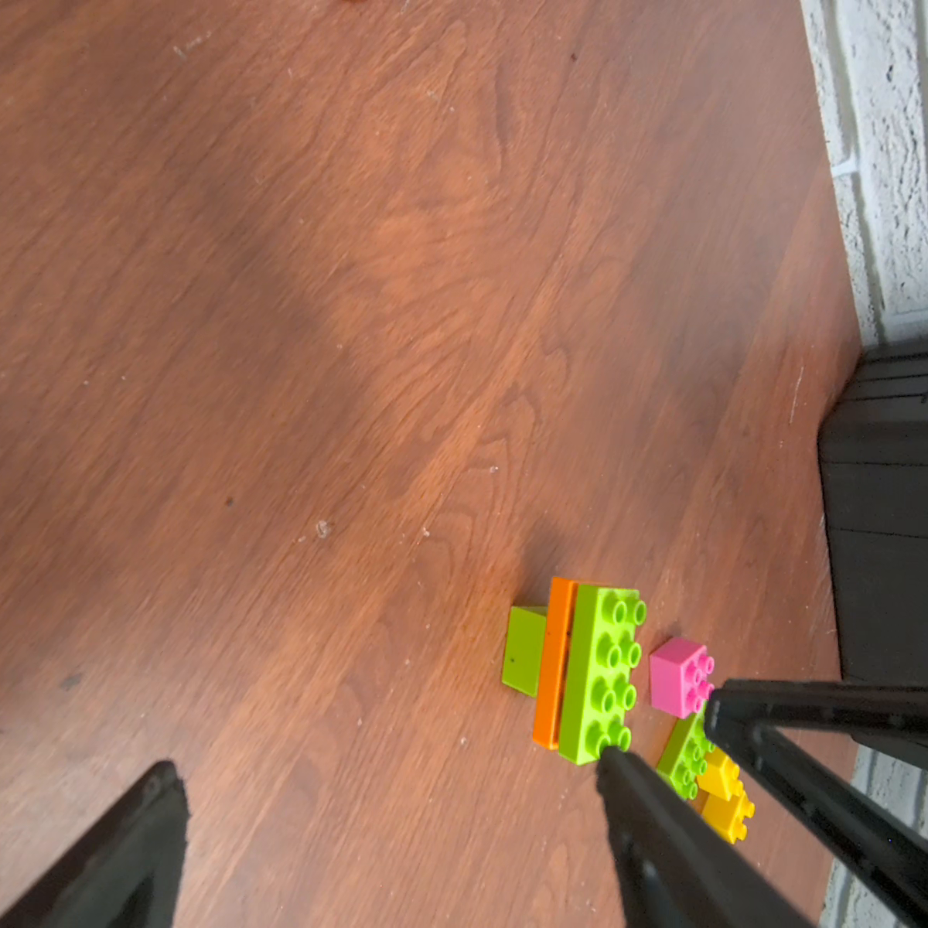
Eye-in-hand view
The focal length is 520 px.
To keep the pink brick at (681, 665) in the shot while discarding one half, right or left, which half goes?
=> Left
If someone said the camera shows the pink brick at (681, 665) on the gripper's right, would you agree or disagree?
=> Agree
